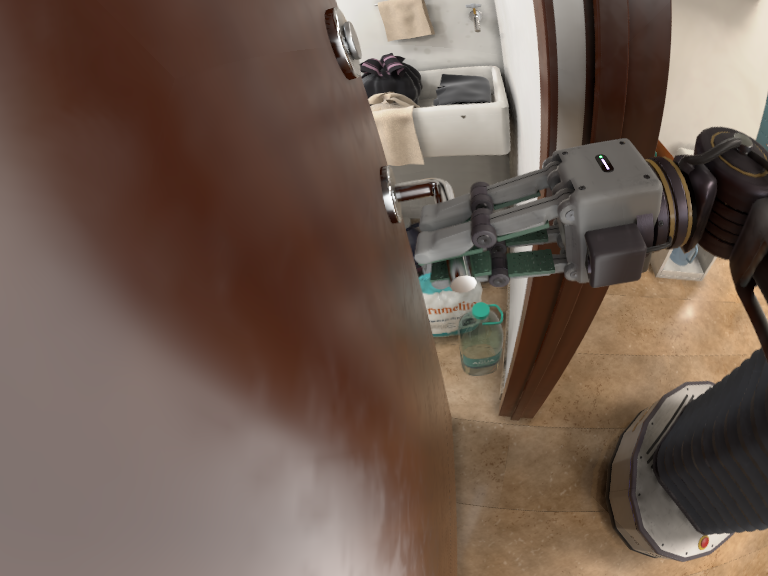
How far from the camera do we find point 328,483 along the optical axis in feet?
0.267

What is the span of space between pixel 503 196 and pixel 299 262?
0.504 feet

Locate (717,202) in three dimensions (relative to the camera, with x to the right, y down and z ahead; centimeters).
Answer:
(21.1, -5.4, 10.8)

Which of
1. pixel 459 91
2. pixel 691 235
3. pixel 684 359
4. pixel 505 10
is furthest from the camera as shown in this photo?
pixel 684 359

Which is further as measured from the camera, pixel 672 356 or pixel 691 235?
pixel 672 356

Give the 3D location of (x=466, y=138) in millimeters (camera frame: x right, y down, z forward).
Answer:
(221, -400, 744)

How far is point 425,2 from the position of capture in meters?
0.795

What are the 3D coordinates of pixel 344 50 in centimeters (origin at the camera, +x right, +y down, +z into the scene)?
(-2.5, -15.3, 15.8)

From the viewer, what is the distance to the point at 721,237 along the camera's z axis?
0.385 feet

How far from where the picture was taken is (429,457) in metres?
0.317

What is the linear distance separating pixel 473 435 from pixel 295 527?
1111 mm

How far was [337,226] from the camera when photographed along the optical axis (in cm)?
13.0

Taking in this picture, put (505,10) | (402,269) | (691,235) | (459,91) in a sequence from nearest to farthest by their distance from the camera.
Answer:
(691,235)
(402,269)
(505,10)
(459,91)

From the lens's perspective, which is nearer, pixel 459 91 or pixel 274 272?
pixel 274 272

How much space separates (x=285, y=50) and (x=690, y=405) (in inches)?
45.53

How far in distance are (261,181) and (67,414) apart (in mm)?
68

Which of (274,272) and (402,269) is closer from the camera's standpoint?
(274,272)

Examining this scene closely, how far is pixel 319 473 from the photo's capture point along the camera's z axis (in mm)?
78

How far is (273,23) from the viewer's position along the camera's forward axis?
8.0cm

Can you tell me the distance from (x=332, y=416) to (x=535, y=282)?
428mm

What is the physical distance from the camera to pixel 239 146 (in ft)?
0.209

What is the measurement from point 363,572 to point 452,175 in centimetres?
152.9

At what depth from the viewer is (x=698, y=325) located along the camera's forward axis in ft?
2.991
